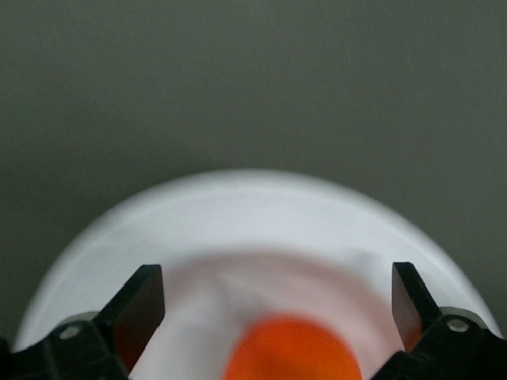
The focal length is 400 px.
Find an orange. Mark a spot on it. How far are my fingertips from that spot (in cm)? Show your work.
Where the fingertips would meet: pixel (279, 289), depth ≈ 16.4 cm
Orange: pixel (292, 353), depth ≈ 18.8 cm
Forward = object depth - fingertip depth = 18.8 - 16.4 = 2.4 cm
Right of the fingertips ≈ 0.5 cm
Down from the fingertips ≈ 4.0 cm
Straight-line distance = √(forward² + right² + down²) = √(2.4² + 0.5² + 4.0²) = 4.7 cm
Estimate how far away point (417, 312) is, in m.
0.117
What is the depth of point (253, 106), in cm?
19.6
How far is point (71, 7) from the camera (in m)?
0.201
